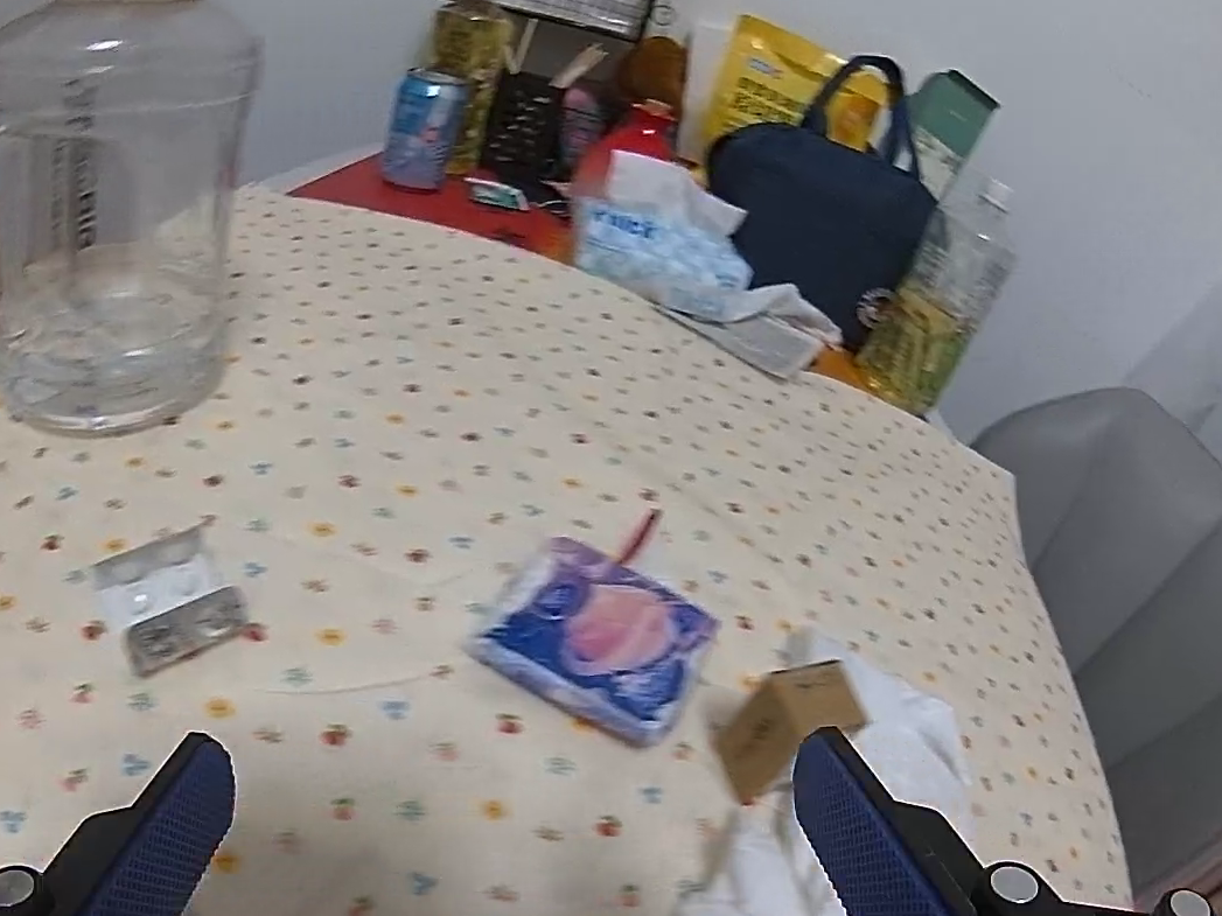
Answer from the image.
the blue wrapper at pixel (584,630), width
0.073 metres
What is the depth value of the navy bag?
0.563 metres
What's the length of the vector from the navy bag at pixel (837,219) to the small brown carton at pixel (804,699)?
0.535 metres
